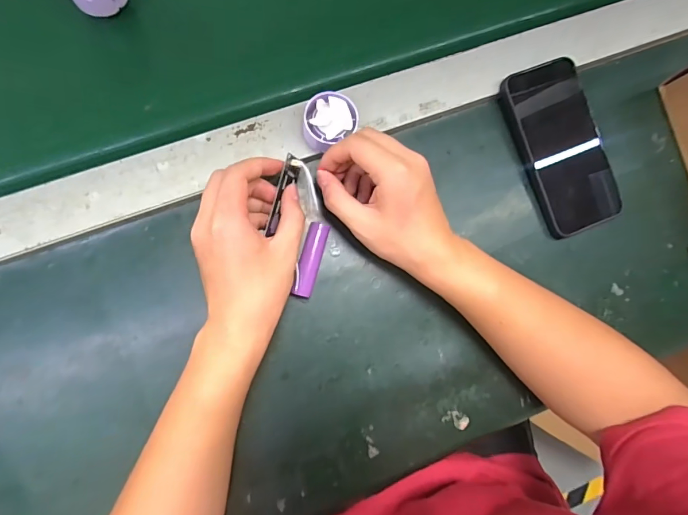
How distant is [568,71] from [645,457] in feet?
1.09

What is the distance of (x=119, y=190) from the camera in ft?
1.15

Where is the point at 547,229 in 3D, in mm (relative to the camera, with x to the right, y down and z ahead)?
(202, -28, 405)

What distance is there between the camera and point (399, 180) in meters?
0.31

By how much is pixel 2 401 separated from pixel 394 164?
1.205 ft

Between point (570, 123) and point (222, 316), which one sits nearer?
point (222, 316)

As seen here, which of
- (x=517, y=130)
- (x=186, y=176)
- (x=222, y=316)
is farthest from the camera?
(x=517, y=130)

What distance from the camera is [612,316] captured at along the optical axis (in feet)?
1.30

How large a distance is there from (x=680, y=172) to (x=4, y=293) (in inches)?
25.04

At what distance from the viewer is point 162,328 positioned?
0.35 metres

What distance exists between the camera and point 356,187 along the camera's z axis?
364 millimetres

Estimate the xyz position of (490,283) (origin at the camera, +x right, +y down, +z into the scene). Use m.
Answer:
(0.118, 0.021, 0.330)

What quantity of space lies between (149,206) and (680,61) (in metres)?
0.53

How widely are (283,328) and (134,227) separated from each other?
156mm

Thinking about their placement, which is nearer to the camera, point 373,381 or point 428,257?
point 428,257

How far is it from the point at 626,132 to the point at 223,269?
1.372 ft

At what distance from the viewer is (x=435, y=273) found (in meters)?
0.33

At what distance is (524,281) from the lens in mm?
347

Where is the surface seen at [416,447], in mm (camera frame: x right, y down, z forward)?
(66, 173, 373)

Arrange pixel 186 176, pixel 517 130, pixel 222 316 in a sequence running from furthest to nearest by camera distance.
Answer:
pixel 517 130 > pixel 186 176 > pixel 222 316

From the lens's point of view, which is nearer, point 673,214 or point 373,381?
point 373,381

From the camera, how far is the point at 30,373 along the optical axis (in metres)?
0.34

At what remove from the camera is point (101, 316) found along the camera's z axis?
0.34 metres
